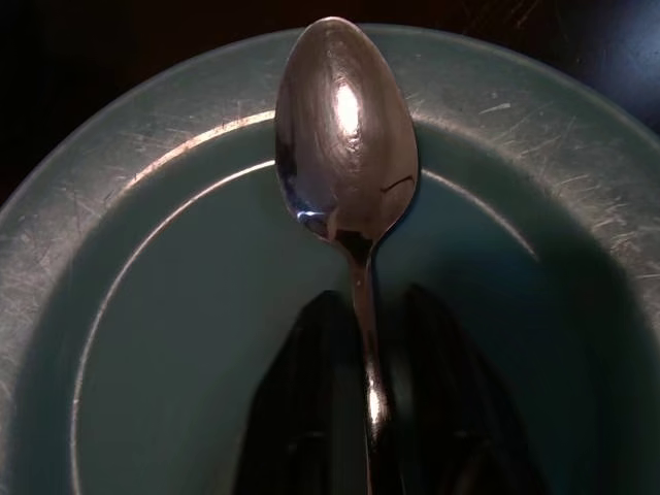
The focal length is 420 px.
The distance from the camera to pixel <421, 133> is 10.8cm.
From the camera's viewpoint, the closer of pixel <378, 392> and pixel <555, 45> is pixel <378, 392>.
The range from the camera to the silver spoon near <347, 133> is 10.1cm.
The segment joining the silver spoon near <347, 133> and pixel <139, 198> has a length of 6.3cm.
